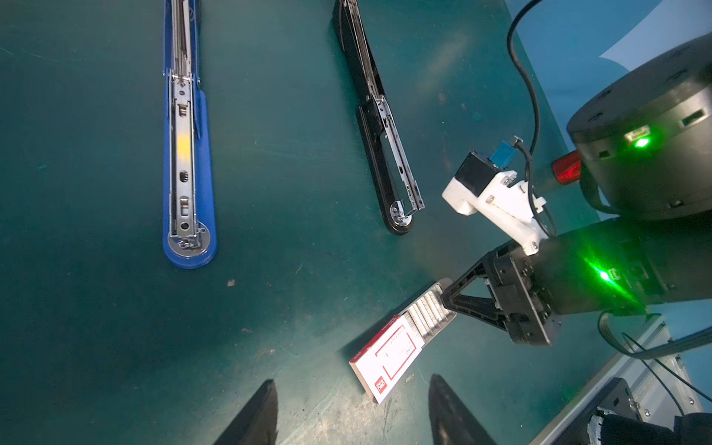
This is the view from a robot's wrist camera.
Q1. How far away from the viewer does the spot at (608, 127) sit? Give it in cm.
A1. approximately 12.1 cm

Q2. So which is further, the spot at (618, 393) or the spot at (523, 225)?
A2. the spot at (618, 393)

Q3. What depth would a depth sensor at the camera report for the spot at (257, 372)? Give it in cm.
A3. approximately 19.8 cm

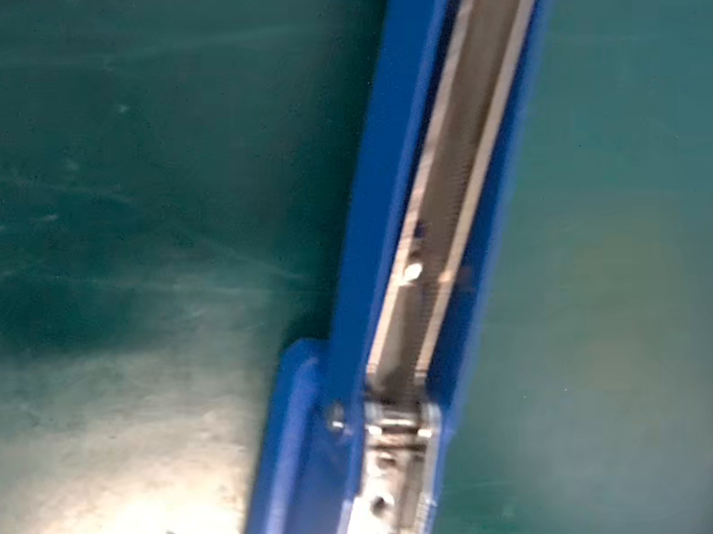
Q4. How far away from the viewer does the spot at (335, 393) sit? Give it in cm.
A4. approximately 11.9 cm

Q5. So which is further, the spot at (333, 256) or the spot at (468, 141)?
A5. the spot at (333, 256)

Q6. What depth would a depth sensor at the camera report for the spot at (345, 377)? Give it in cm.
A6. approximately 11.7 cm

